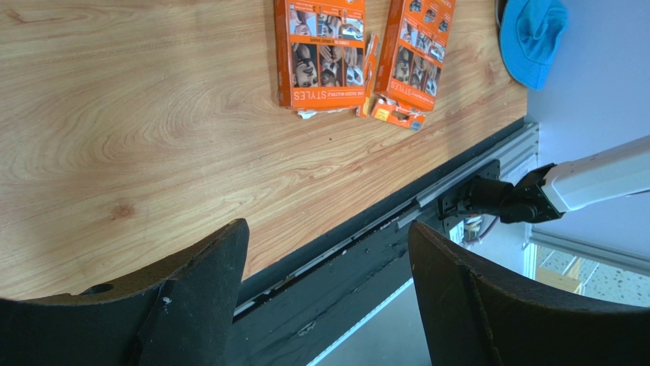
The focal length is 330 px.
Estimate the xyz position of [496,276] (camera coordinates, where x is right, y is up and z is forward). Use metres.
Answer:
(0.043, -0.023, 0.084)

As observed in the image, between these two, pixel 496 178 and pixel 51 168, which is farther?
pixel 496 178

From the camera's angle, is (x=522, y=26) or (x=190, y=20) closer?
(x=190, y=20)

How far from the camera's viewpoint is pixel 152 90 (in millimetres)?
259

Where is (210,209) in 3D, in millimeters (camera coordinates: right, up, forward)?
(-111, -22, 308)

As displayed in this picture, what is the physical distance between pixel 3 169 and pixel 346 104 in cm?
28.2

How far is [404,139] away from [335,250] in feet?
0.597

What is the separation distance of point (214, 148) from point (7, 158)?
137 mm

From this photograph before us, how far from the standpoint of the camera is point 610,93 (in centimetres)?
64.2

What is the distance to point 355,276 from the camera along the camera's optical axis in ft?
1.471

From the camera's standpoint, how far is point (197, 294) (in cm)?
9.2

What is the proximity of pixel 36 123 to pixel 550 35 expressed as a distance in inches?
30.98

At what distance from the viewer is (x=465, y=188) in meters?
0.579

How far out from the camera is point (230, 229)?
0.127 m

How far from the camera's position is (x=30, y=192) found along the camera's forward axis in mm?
225

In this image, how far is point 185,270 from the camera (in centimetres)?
8.7

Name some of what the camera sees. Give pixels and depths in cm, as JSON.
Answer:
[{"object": "blue cloth", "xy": [534, 34], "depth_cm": 59.5}]
